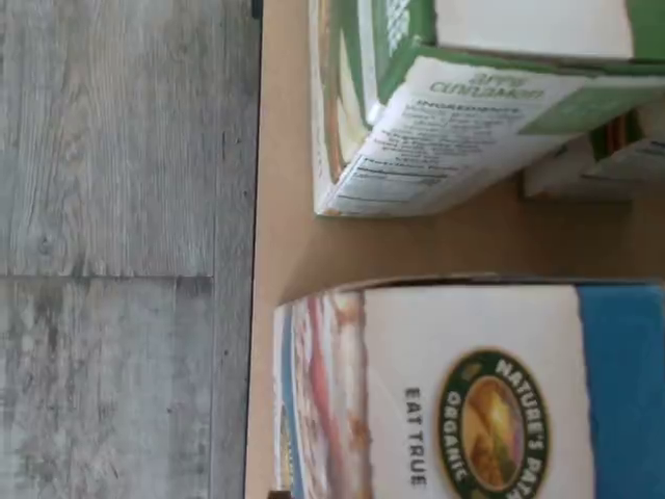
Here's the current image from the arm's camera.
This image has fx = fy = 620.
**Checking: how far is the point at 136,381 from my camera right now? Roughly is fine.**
15 in

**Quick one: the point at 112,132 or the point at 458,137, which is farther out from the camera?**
the point at 112,132

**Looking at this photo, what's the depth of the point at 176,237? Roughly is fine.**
15 in

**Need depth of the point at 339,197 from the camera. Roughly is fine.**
10 in

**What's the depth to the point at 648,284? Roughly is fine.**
5 in

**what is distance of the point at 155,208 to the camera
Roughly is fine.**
15 in

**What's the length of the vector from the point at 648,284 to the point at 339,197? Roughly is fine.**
6 in

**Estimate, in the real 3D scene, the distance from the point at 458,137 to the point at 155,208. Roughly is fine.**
10 in

